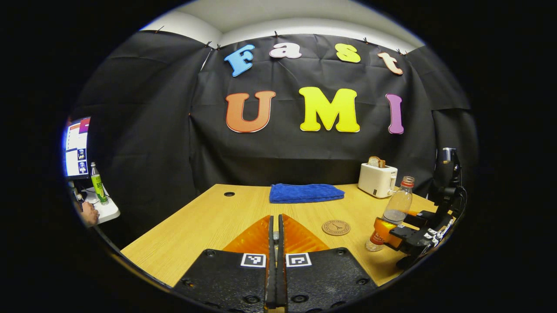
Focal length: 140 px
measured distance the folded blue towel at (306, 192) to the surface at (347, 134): 42.2 centimetres
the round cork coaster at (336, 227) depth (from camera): 34.4 centimetres
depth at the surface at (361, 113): 65.2 centimetres
